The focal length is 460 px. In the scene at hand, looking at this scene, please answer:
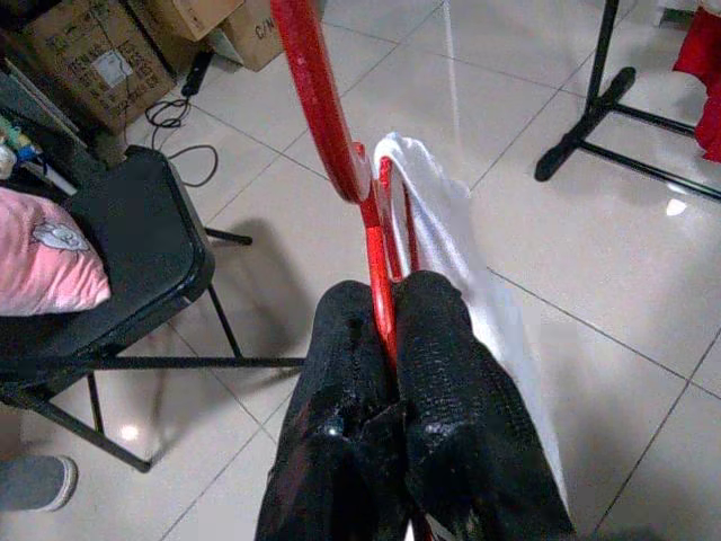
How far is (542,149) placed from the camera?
3.541 feet

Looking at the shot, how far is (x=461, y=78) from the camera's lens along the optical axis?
127.3 cm

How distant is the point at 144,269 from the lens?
734 mm

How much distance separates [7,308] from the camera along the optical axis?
2.181ft

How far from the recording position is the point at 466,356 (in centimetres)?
6.6

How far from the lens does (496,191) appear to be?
3.444ft

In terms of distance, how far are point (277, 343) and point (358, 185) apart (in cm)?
97.2

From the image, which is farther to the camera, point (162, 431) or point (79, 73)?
point (79, 73)

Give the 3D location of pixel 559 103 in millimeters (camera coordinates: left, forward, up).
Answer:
(-477, 1142, 408)

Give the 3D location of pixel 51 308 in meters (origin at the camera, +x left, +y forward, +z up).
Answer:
(0.488, 0.703, -0.063)

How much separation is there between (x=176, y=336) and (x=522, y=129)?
99.2 cm

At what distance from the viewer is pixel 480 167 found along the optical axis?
3.594ft

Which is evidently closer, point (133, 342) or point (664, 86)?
point (133, 342)

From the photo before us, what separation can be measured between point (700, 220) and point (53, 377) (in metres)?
1.174

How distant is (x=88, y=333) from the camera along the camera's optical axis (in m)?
0.705

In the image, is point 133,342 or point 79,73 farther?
point 79,73

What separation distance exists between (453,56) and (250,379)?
41.11 inches
